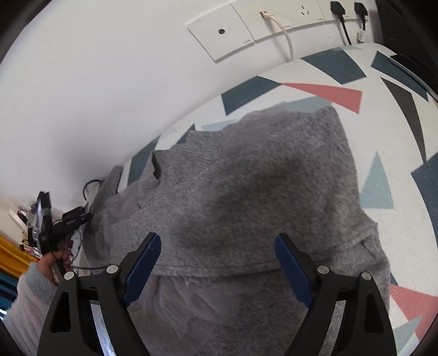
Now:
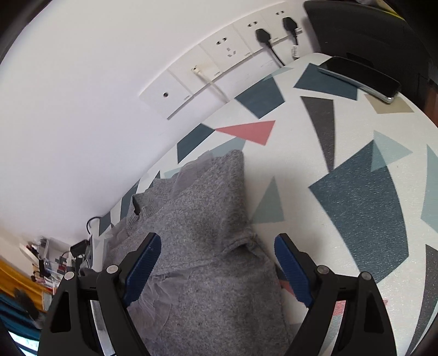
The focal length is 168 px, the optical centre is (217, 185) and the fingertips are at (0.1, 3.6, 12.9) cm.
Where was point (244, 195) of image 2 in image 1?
[355, 167]
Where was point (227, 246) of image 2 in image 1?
[351, 238]
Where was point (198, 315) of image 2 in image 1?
[264, 338]
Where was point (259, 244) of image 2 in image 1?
[375, 237]
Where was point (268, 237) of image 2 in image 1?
[380, 228]
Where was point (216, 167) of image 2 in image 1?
[307, 122]
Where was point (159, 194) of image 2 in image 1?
[200, 151]
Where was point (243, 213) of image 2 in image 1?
[358, 191]
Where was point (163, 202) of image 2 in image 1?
[205, 162]
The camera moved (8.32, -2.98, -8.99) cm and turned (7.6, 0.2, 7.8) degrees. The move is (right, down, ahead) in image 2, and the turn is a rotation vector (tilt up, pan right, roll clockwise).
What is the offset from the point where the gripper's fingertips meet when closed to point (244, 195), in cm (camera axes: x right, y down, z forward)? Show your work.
In image 1: (355, 167)
Lens distortion: too large to triangulate
Estimated depth ≈ 20.7 cm
Right of the camera = (x − centre x) × depth ÷ focal length = (244 − 217) × 20.7 ÷ 168 = 3.3 cm
Down from the camera = (y − centre y) × depth ÷ focal length = (195 − 185) × 20.7 ÷ 168 = 1.2 cm
Offset = (right, down, depth) − fingertips = (3.3, 1.2, 20.7) − (0.1, 3.6, 12.9) = (3.2, -2.4, 7.8) cm
Between the fingers? no
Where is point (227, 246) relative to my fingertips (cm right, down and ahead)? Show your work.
In image 1: (351, 238)
Lens distortion: too large to triangulate
Estimated depth ≈ 16.9 cm
Right of the camera ≈ 1.1 cm
Down from the camera ≈ 6.5 cm
Offset = (right, down, depth) − fingertips = (1.1, 6.5, 16.9) − (0.1, 3.6, 12.9) = (1.0, 2.9, 4.0) cm
Between the fingers? no
